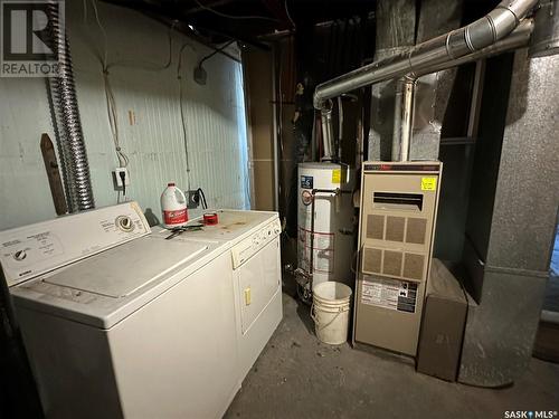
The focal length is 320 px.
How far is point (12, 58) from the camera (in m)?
1.301
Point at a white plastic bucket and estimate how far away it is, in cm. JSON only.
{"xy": [331, 312], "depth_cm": 189.5}
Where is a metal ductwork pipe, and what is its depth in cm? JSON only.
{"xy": [403, 117], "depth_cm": 161.1}
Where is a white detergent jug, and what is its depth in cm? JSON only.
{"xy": [173, 207], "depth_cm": 171.0}
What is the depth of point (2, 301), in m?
0.887
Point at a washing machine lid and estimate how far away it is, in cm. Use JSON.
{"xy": [126, 266], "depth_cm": 124.0}
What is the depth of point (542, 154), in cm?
138.5
